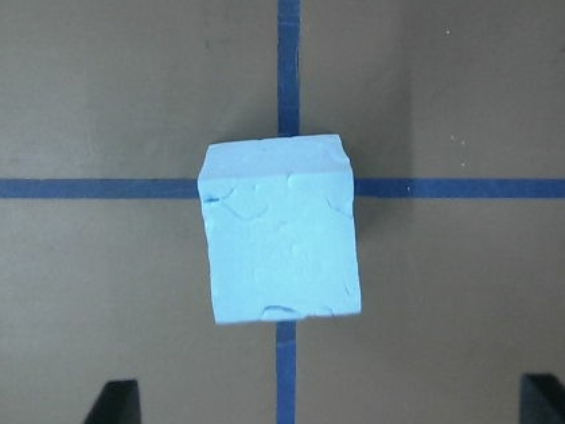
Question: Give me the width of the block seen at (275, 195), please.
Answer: About 0.057 m.

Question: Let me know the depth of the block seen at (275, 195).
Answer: About 0.237 m.

